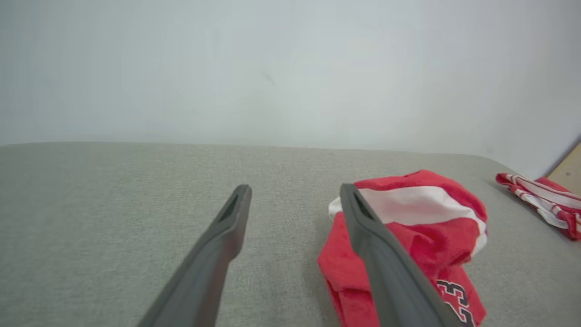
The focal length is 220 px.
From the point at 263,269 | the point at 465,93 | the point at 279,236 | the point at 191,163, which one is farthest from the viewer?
the point at 465,93

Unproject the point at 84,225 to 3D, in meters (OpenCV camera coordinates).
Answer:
(-0.180, 0.060, 0.192)

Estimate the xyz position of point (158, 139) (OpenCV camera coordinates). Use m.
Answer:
(-0.305, -0.043, 0.522)

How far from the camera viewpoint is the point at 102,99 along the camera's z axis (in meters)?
0.454

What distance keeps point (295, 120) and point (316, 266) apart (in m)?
0.430

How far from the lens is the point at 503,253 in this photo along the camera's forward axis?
0.818ft

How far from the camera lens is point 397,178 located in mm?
175

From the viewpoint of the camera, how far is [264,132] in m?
0.576

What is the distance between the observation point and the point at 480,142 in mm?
793

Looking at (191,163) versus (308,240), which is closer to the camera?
(308,240)

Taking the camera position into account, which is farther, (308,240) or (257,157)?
(257,157)

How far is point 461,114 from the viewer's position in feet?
2.291

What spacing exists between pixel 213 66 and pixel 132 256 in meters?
0.400

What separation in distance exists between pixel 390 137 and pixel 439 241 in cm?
60.2

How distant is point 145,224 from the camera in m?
0.203

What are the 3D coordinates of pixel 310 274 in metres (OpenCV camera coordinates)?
(0.018, 0.098, 0.187)

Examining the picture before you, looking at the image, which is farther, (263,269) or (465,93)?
(465,93)

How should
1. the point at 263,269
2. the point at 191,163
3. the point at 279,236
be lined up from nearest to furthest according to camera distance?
1. the point at 263,269
2. the point at 279,236
3. the point at 191,163

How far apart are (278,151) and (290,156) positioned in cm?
2.3

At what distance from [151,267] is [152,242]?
0.024m

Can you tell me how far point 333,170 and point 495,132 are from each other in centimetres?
81.6

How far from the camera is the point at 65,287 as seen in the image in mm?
148

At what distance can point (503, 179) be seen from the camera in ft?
1.273
